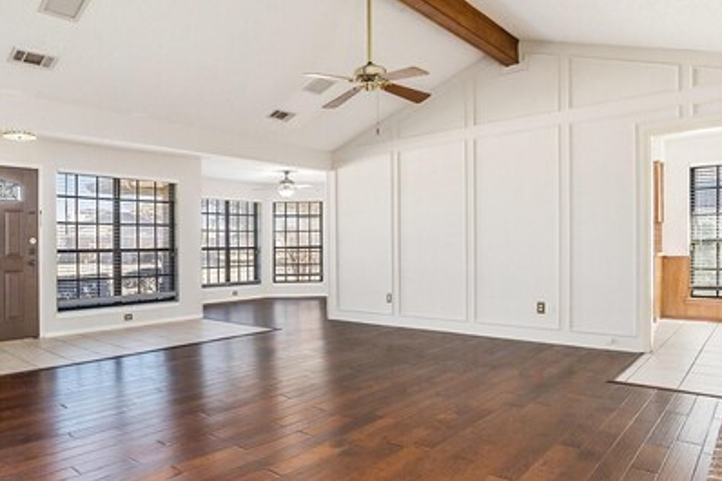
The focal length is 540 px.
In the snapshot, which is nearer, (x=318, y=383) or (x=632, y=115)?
(x=318, y=383)

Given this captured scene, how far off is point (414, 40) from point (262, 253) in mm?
6371

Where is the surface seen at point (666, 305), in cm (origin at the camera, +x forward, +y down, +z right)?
(868, 98, 441)

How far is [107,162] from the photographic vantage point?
267 inches

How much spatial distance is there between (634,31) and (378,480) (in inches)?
181

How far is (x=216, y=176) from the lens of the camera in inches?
389

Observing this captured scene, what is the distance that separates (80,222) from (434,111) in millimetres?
4760

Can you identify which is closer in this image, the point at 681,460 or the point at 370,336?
the point at 681,460

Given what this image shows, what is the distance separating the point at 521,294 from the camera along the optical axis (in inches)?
252

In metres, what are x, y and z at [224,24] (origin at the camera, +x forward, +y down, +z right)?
(4.44, -1.79, -1.15)

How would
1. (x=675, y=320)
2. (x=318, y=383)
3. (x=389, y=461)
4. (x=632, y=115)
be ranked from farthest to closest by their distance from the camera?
(x=675, y=320), (x=632, y=115), (x=318, y=383), (x=389, y=461)

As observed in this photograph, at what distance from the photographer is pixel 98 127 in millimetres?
5097

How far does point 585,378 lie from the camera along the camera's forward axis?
4.65 metres

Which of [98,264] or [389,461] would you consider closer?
[389,461]

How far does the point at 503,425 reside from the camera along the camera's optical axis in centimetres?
340

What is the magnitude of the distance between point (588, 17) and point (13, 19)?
464 centimetres

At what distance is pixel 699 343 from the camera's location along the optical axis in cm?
642

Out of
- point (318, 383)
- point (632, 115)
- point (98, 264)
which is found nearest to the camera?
point (318, 383)

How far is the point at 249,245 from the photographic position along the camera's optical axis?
11.0 m

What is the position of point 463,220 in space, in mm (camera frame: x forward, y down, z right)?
(6788, -233, 1186)

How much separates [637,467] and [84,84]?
490cm

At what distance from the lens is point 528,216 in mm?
6362

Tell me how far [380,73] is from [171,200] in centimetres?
467
